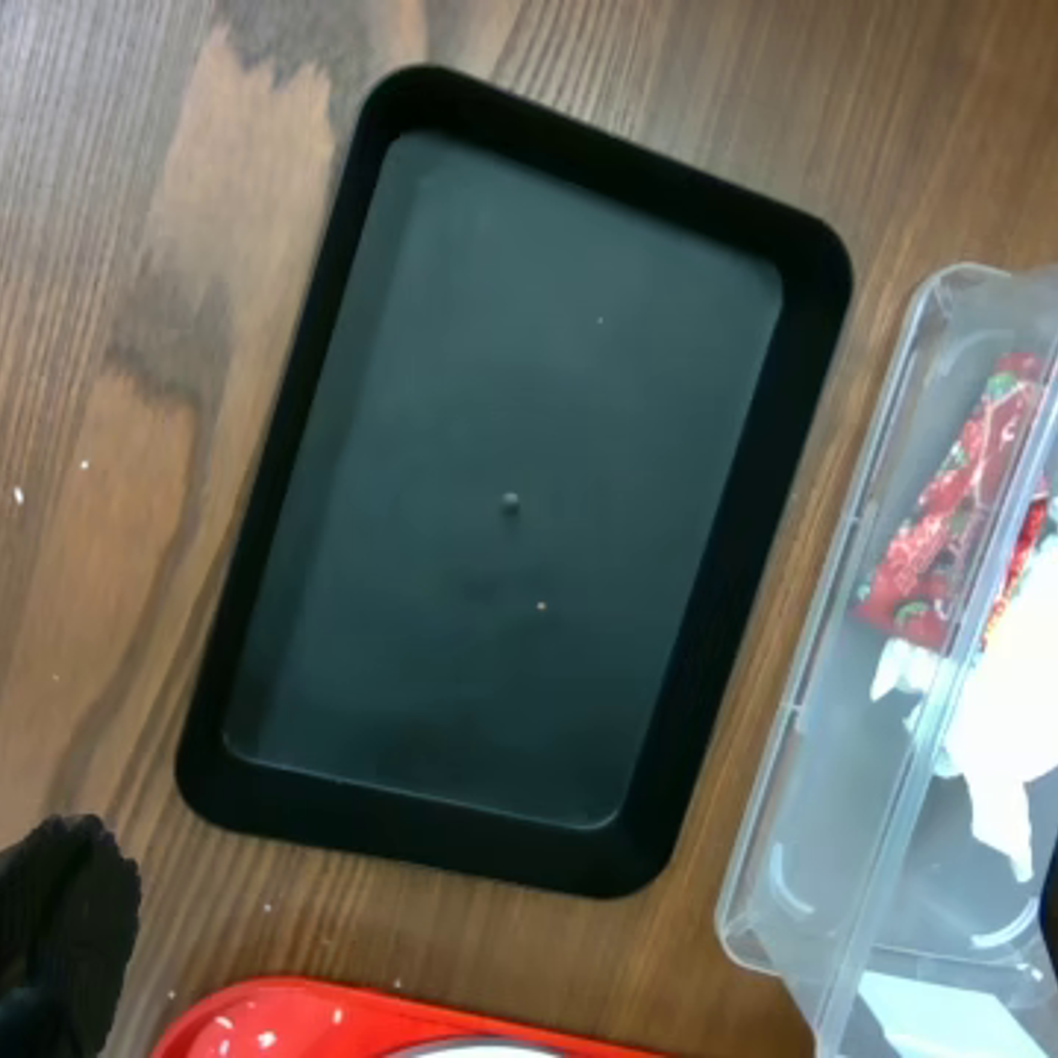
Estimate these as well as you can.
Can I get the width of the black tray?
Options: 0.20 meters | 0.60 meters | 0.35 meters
0.20 meters
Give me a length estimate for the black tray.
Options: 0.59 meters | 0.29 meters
0.29 meters
